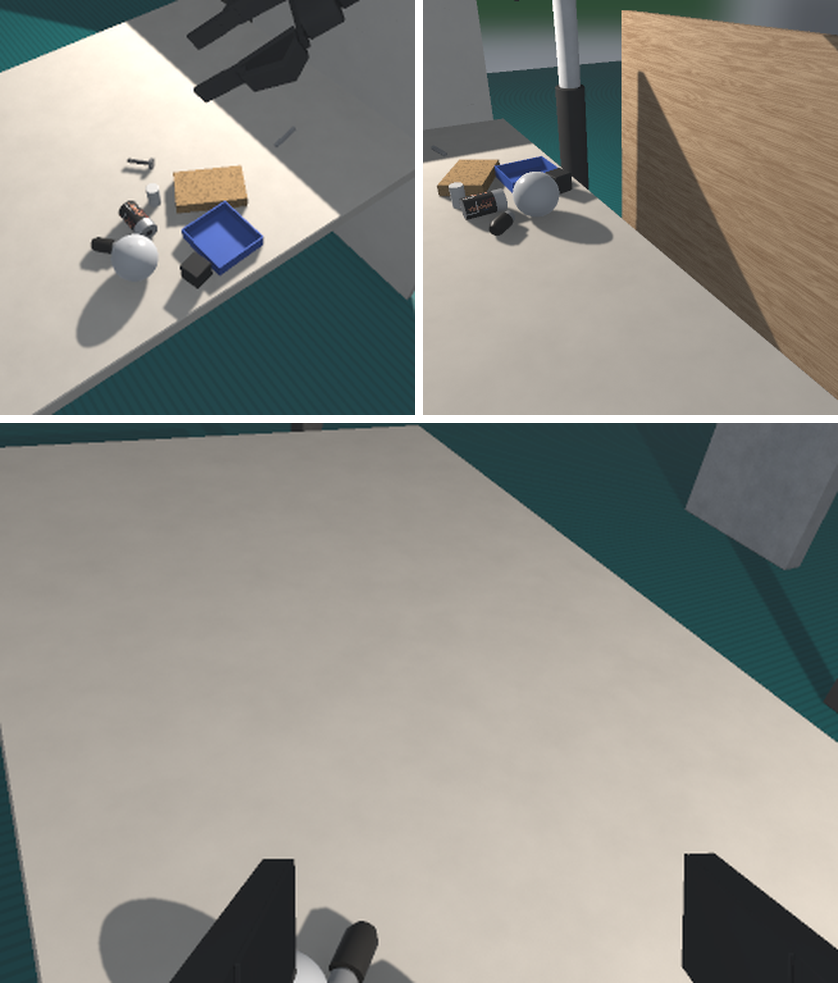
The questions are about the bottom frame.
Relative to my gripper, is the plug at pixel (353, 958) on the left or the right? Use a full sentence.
The side of the gripper that the plug at pixel (353, 958) is on is the left.
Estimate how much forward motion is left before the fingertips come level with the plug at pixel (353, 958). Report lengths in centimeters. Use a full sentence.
Depth-wise, along the approach, the plug at pixel (353, 958) lies in front of the fingers by 27.2 cm.
